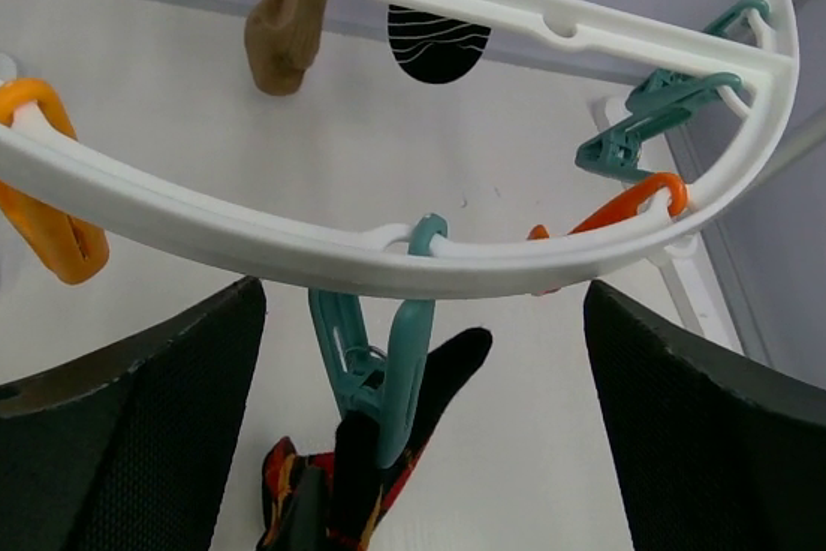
How far to the side of the end effector does the teal clip at (x=367, y=382) lie? Report lengths in millimeters. Use signs: + is right. -13
